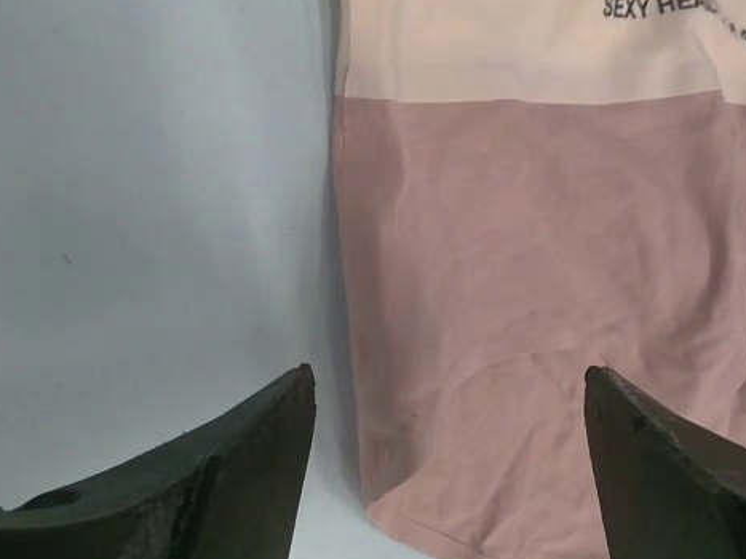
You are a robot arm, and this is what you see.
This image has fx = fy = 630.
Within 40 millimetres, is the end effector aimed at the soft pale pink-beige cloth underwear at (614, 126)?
Nope
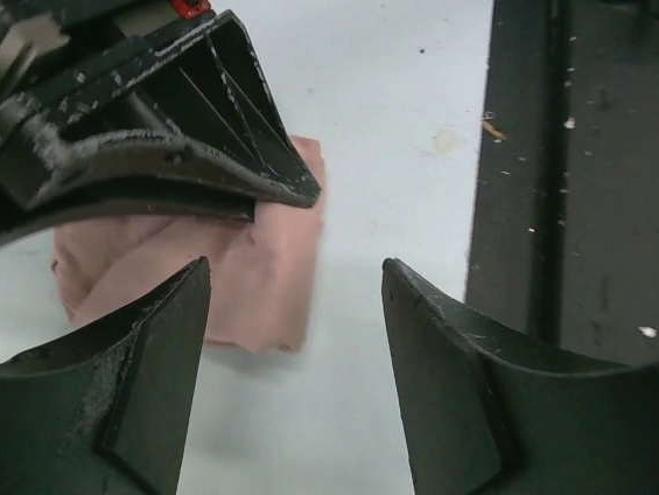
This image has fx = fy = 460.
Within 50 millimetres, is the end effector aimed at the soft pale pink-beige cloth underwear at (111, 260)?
Nope
